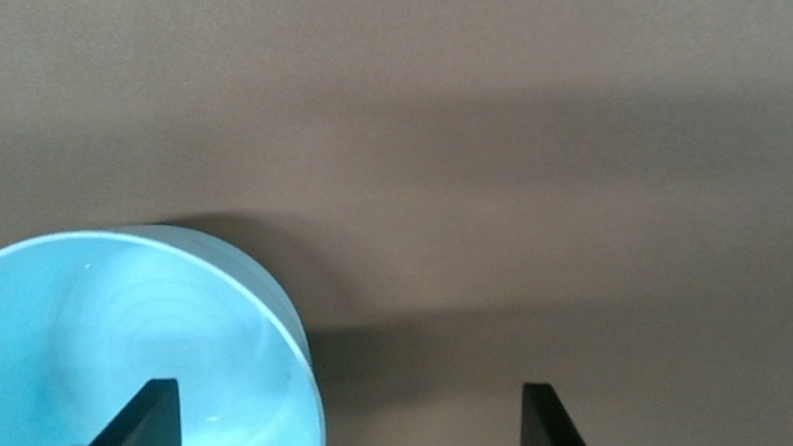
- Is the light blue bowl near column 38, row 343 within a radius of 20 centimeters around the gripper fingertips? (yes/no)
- Yes.
